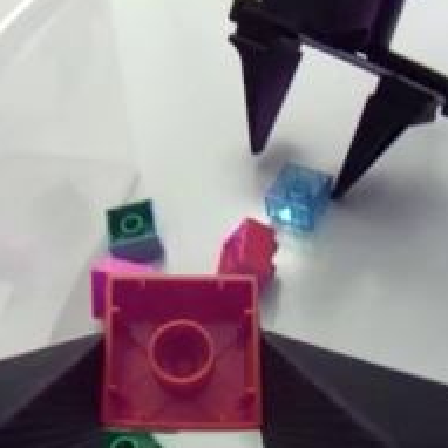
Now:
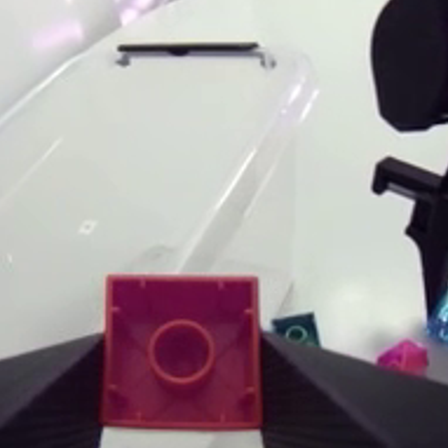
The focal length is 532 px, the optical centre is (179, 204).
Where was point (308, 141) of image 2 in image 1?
[169, 39]
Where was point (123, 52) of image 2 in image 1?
out of view
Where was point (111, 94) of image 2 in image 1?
out of view
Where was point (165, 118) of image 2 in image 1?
out of view
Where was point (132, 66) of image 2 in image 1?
out of view
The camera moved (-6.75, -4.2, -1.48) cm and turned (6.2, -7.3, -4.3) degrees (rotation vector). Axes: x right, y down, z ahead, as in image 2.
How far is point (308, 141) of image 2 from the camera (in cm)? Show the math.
Match in image 1: (169, 39)
Lens distortion: too large to triangulate
Depth by eye: about 53.7 cm
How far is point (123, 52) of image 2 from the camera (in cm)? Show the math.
Match in image 1: out of view, so can't triangulate
Depth by eye: about 36.4 cm
